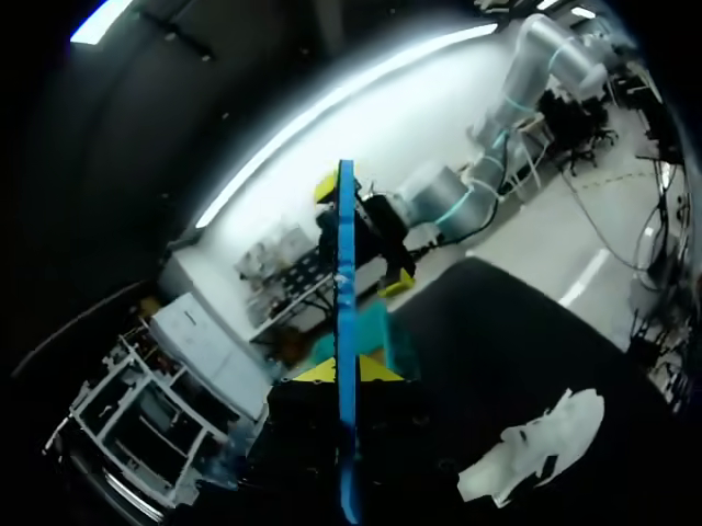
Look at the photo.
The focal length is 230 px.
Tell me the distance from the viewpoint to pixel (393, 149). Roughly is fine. 108 in
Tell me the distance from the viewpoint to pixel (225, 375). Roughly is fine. 95 in
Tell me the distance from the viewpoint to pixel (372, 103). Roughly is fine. 101 in
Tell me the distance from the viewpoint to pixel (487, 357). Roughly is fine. 17 in
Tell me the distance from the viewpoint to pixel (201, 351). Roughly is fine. 92 in
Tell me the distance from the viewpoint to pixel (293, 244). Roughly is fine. 113 in
